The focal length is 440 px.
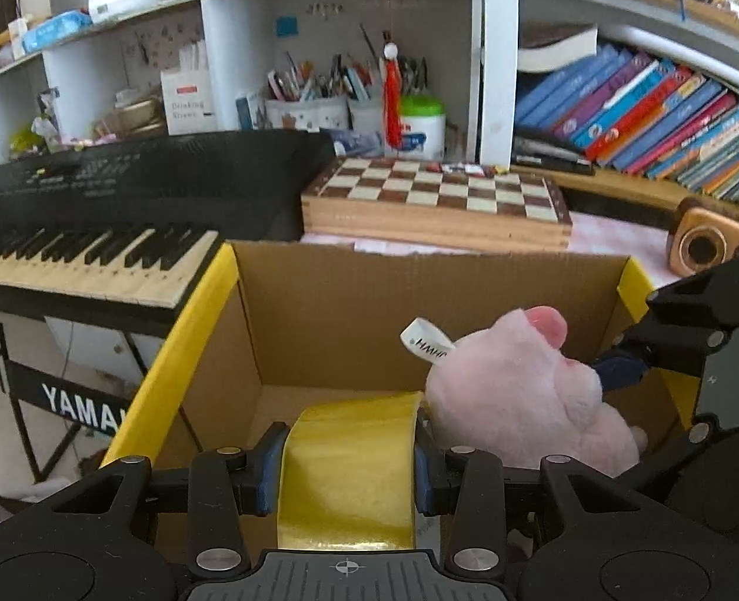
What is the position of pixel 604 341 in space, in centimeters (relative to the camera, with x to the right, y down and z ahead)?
(14.5, 2.3, 24.2)

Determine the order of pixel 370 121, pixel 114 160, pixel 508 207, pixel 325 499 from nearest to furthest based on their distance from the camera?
pixel 325 499, pixel 508 207, pixel 114 160, pixel 370 121

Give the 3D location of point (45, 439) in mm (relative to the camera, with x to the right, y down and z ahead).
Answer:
(-995, 415, 1029)

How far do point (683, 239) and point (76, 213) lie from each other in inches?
29.32

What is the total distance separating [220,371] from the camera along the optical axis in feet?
0.71

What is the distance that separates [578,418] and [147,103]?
2.819ft

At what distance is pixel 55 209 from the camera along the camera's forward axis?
50.5 centimetres

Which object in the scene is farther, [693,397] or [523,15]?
[523,15]

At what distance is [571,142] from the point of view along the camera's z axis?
0.54 m

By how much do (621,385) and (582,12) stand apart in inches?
26.27

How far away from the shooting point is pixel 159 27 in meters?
0.74

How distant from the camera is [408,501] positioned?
0.10 meters

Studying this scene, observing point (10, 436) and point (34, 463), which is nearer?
point (34, 463)

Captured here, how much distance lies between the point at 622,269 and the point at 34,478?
1.44 metres

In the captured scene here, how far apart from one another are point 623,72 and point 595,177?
16.4cm

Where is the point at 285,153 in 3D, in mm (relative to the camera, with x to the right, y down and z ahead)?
(-103, -182, 517)

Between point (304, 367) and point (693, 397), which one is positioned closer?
point (693, 397)

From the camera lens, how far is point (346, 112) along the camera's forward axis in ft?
2.23

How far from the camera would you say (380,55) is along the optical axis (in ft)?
2.22

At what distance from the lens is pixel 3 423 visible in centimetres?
107.5

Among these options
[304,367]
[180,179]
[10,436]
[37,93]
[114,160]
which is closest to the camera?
[304,367]

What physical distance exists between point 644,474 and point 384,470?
0.245 feet

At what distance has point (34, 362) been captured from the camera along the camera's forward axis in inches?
50.42
